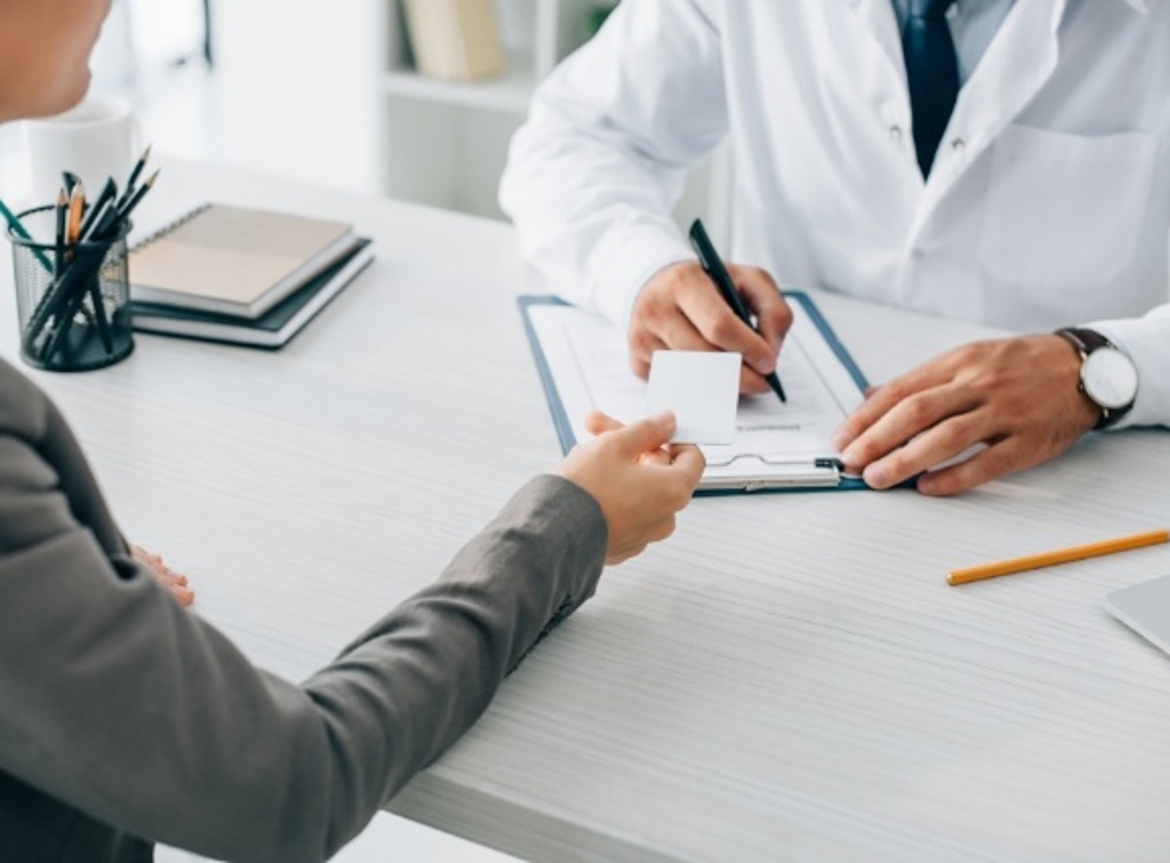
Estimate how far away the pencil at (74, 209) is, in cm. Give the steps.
Opposite edges: (79, 181), (70, 245)
Physical size across the view ≈ 5.1 cm
Apparent size = √((79 - 70)² + (245 - 181)²) = 65 px
Focal length ≈ 1450 px
Distance = focal length · physical size / apparent size = 1450 · 5.1 / 65 = 113.8 cm
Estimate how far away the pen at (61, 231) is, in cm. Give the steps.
Opposite edges: (63, 189), (61, 270)
Physical size across the view ≈ 6.5 cm
Apparent size = √((63 - 61)² + (270 - 189)²) = 81 px
Distance = focal length · physical size / apparent size = 1450 · 6.5 / 81 = 116.4 cm
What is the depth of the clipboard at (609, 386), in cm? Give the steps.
Opposite edges: (540, 379), (863, 375)
Physical size across the view ≈ 26.9 cm
Apparent size = √((863 - 540)² + (379 - 375)²) = 323 px
Distance = focal length · physical size / apparent size = 1450 · 26.9 / 323 = 120.8 cm
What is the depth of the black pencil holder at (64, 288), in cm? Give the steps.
Opposite edges: (52, 205), (52, 371)
Physical size across the view ≈ 13.5 cm
Apparent size = 371 - 205 = 166 px
Distance = focal length · physical size / apparent size = 1450 · 13.5 / 166 = 117.9 cm
